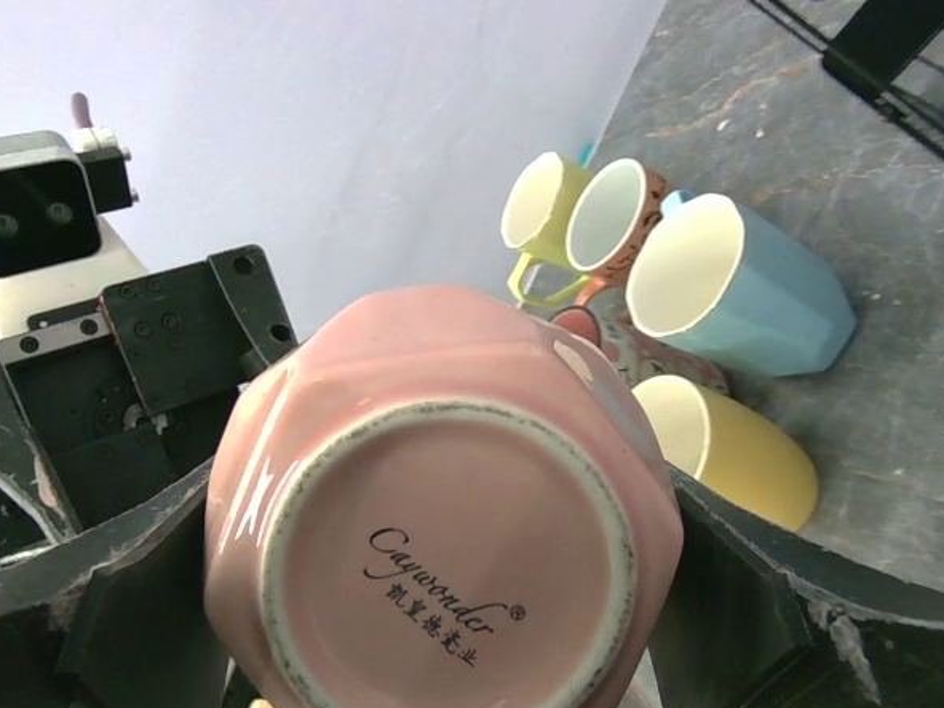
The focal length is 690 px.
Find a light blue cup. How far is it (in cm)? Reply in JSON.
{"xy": [738, 296], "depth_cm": 34.3}
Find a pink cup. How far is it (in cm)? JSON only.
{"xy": [446, 536], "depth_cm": 8.5}
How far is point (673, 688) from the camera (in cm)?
10.9
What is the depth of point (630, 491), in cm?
8.6
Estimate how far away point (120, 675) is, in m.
0.079
